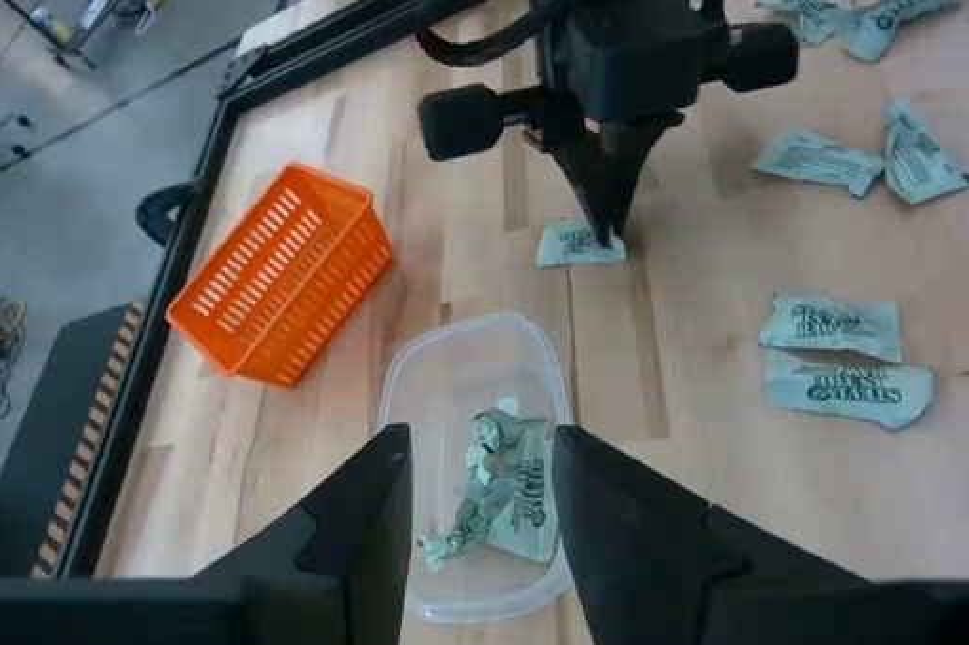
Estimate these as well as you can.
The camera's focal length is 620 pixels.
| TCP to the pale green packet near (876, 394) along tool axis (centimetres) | 13 |
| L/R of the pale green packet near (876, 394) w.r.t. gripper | right |
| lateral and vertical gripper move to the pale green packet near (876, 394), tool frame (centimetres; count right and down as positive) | (17, 5) |
